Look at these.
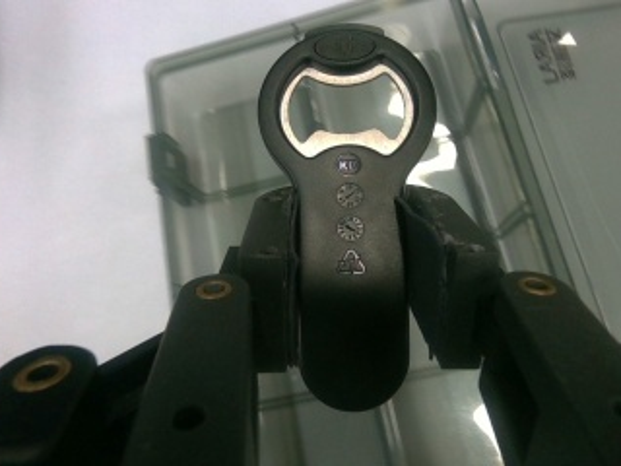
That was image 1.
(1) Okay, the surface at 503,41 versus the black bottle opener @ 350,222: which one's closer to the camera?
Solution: The black bottle opener @ 350,222 is closest.
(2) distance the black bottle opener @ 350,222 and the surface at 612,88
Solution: About 166 mm apart.
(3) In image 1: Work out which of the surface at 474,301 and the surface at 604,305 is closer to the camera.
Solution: The surface at 474,301, by the look of it.
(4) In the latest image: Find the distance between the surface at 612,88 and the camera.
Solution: 181 mm from the camera.
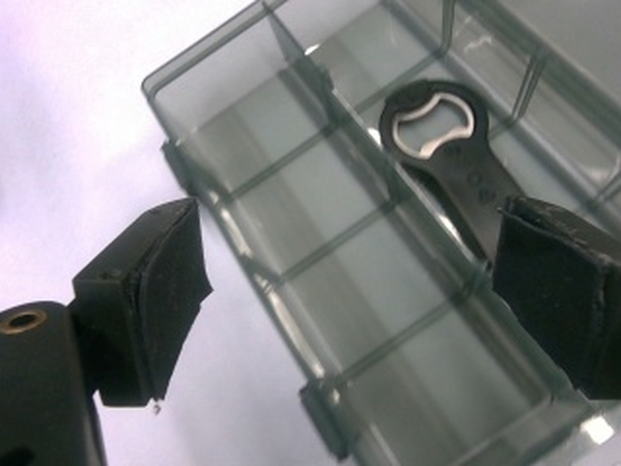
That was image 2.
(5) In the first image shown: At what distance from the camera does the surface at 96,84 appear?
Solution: Roughly 236 mm.
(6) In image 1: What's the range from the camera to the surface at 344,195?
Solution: I'd say 91 mm.
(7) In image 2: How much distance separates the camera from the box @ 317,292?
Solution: The camera is 183 mm from the box @ 317,292.
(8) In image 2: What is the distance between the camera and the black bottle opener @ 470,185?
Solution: Close to 169 mm.
